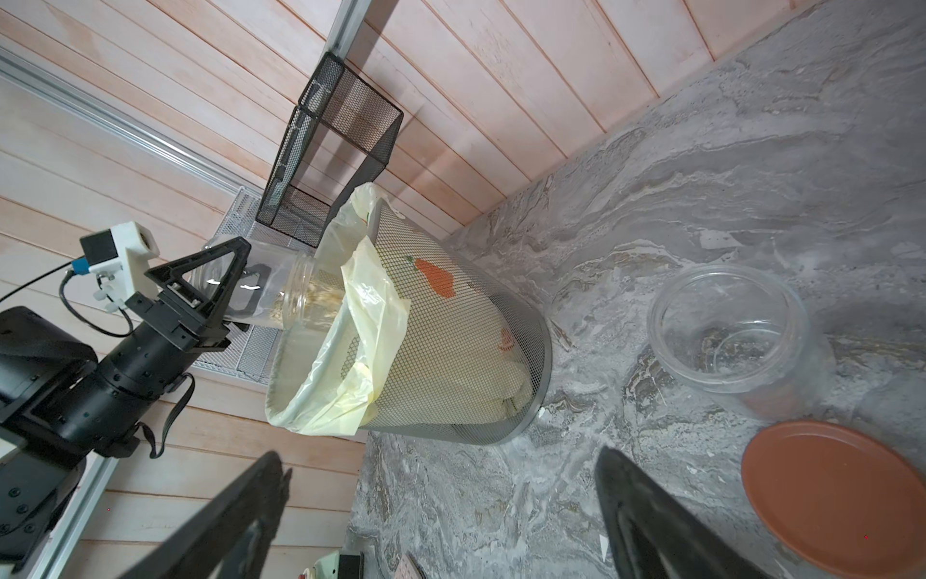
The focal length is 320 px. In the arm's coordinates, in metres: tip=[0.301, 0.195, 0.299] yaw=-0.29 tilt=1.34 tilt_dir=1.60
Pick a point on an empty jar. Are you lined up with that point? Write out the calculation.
Empty jar: pixel (727, 331)
Spot straight below the gripper: (773, 542)
Error right in the picture ≈ 0.043 m (as if seen from straight overhead; perspective puts the point's pixel left of the landing spot)
Error up in the picture ≈ 0.137 m
Picture right, in the arm's axes = (cos(yaw), sin(yaw)) = (cos(-0.29), sin(-0.29)) = (0.958, -0.286)
Picture up, in the arm's axes = (-sin(yaw), cos(yaw)) = (0.286, 0.958)
Move = error right × picture right + error up × picture up = 0.043 × (0.958, -0.286) + 0.137 × (0.286, 0.958) = (0.080, 0.119) m
Goal = tip + move = (0.301, 0.195) + (0.080, 0.119) = (0.381, 0.314) m
Length of the move = √(0.080² + 0.119²) = 0.143 m
Lined up (within 0.02 m)? 0.143 ≥ 0.02, so no
